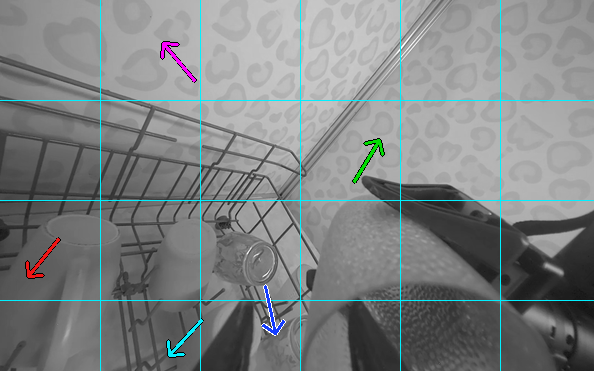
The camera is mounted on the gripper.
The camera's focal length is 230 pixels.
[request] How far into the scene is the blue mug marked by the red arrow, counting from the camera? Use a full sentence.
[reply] The z-distance from the camera to the blue mug marked by the red arrow is 19.5 cm.
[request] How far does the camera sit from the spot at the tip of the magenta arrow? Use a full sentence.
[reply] From the viewpoint of this photo, the spot at the tip of the magenta arrow is 32.7 cm away.
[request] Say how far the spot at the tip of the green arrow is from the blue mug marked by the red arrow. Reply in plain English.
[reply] Straight-line distance, the spot at the tip of the green arrow to the blue mug marked by the red arrow: 75.1 cm.
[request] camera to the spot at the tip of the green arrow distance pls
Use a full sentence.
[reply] From the viewpoint of this photo, the spot at the tip of the green arrow is 73.3 cm away.
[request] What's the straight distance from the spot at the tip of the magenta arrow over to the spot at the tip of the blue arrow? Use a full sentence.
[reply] The spot at the tip of the magenta arrow and the spot at the tip of the blue arrow are 42.8 cm apart.
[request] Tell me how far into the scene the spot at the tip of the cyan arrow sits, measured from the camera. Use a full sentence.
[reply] The spot at the tip of the cyan arrow appears at a camera distance of 33.0 cm.
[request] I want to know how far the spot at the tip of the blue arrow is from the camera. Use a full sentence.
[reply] The distance between the camera and the spot at the tip of the blue arrow comes out to 35.7 cm.
